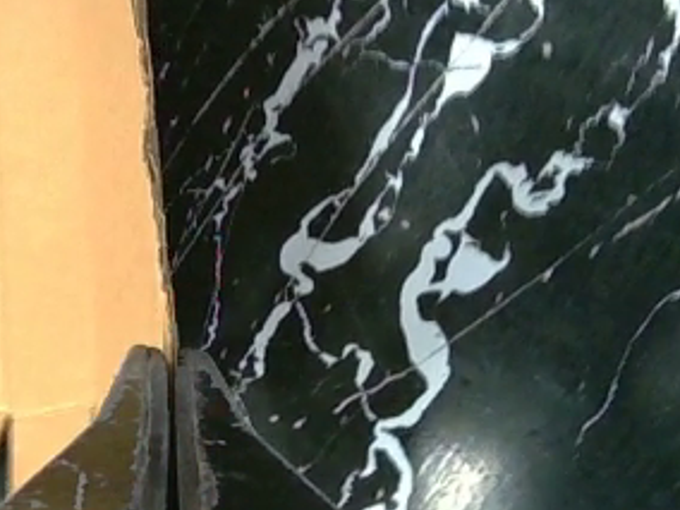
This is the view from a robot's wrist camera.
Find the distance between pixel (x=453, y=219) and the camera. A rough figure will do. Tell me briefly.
In this image, the depth of pixel (x=453, y=219) is roughly 29 centimetres.
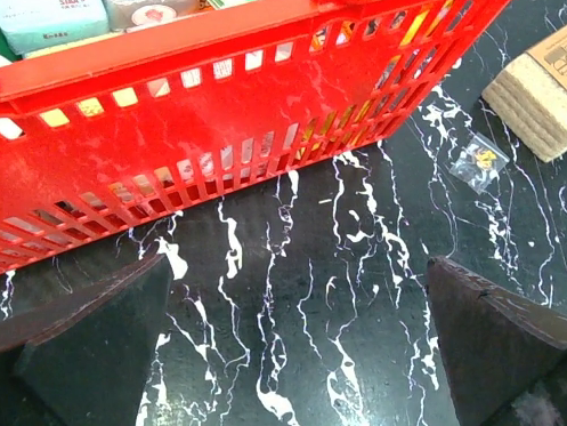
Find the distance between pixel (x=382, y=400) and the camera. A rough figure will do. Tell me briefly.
In this image, the depth of pixel (x=382, y=400) is roughly 35 centimetres.
